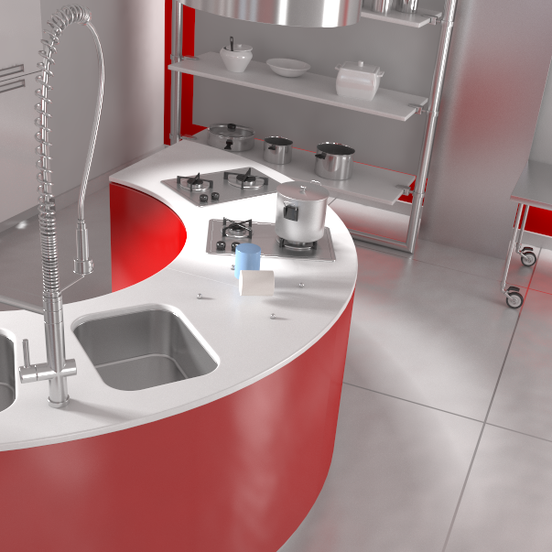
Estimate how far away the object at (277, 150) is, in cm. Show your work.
Edge pixels: (263, 150), (292, 150)
Physical size ≈ 18.1 cm
Size in the image = 292 - 263 = 29 px
Focal length ≈ 810 px
Distance = focal length * physical size / size in the image = 810 * 18.1 / 29 = 505.6 cm
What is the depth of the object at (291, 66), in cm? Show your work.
Edge pixels: (266, 63), (309, 68)
Physical size ≈ 27.0 cm
Size in the image = sqrt((309 - 266)^2 + (68 - 63)^2) = 43 px
Distance = focal length * physical size / size in the image = 810 * 27.0 / 43 = 508.6 cm
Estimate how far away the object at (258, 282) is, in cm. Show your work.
Edge pixels: (238, 282), (274, 282)
Physical size ≈ 11.2 cm
Size in the image = 274 - 238 = 36 px
Distance = focal length * physical size / size in the image = 810 * 11.2 / 36 = 252.0 cm
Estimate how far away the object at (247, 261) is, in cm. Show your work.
Edge pixels: (238, 244), (238, 279)
Physical size ≈ 11.4 cm
Size in the image = 279 - 244 = 35 px
Distance = focal length * physical size / size in the image = 810 * 11.4 / 35 = 263.8 cm
